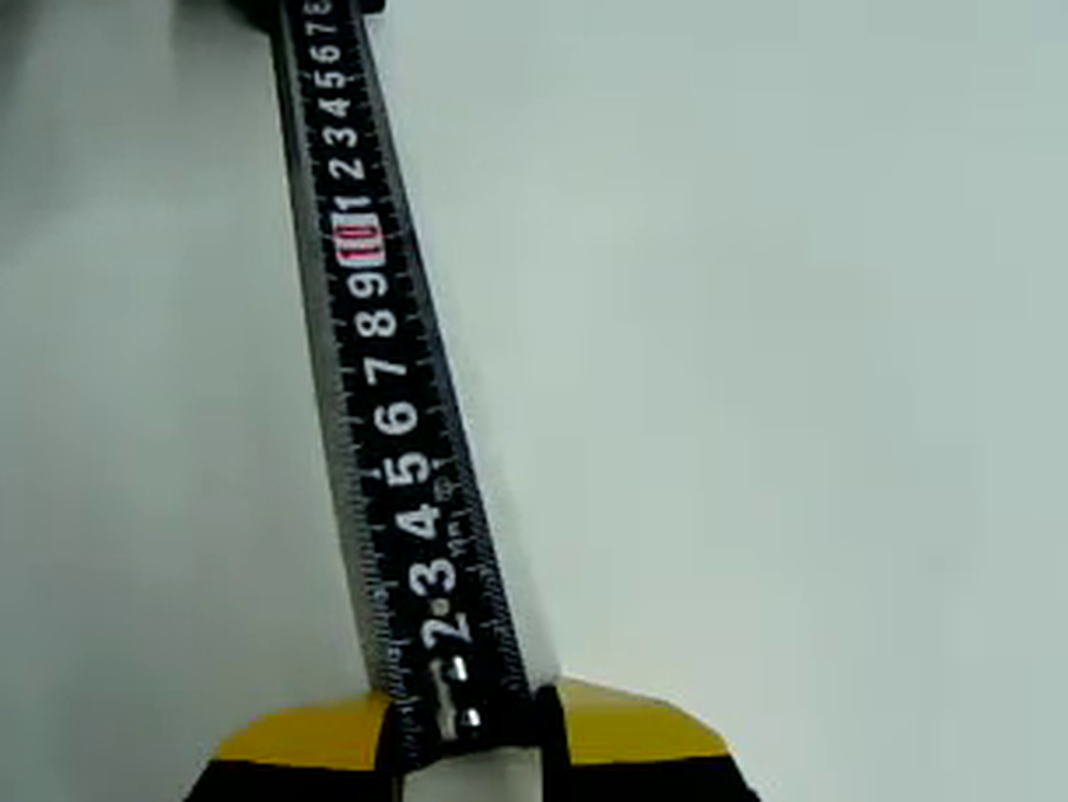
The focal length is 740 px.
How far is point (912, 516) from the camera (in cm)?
13.6
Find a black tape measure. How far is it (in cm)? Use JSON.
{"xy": [411, 516], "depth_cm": 12.6}
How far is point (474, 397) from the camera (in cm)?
14.9
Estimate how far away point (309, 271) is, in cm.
15.4
